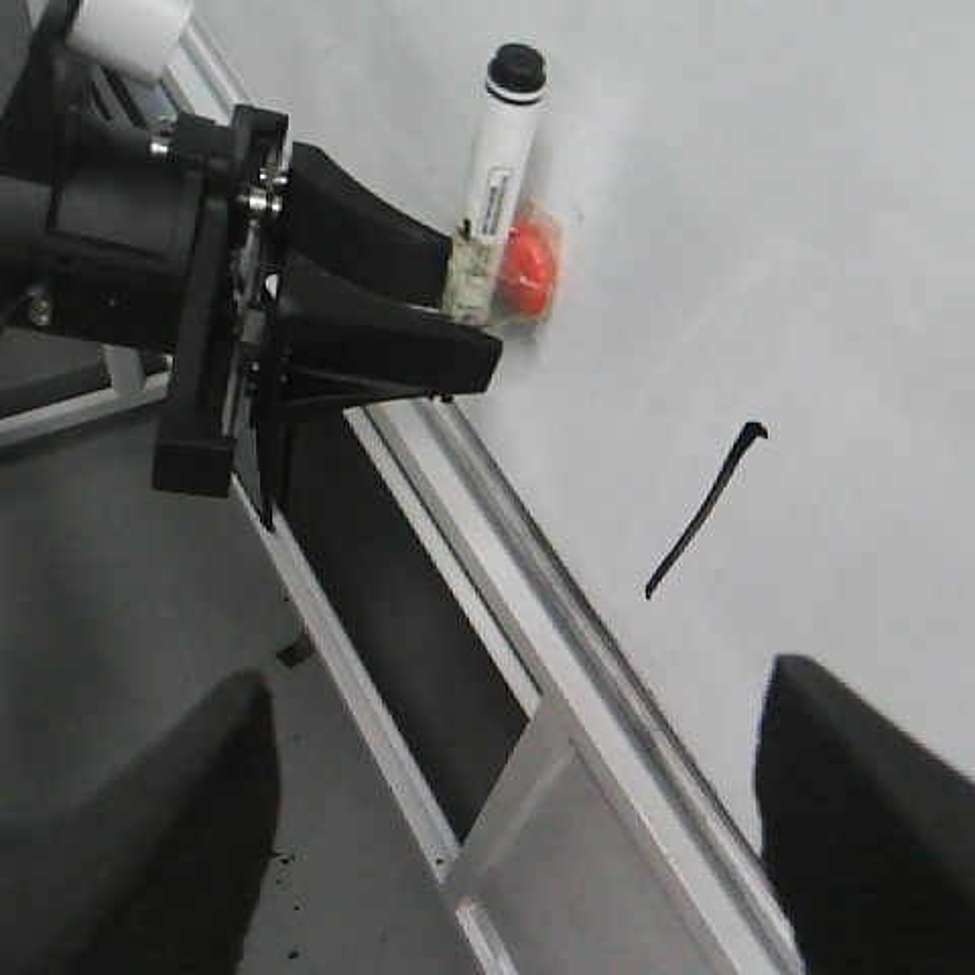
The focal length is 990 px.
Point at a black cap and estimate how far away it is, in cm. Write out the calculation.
Location: (516, 70)
Opposite edges: (494, 57), (544, 82)
Size in pixels = sqrt((544 - 494)^2 + (82 - 57)^2) = 56 px
True size ≈ 1.4 cm
Distance from the camera = focal length * true size / size in pixels = 990 * 1.4 / 56 = 24.8 cm
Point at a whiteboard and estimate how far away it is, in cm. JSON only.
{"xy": [870, 224], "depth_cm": 19.7}
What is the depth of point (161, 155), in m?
0.264
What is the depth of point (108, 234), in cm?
25.6
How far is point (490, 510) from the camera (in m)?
0.425
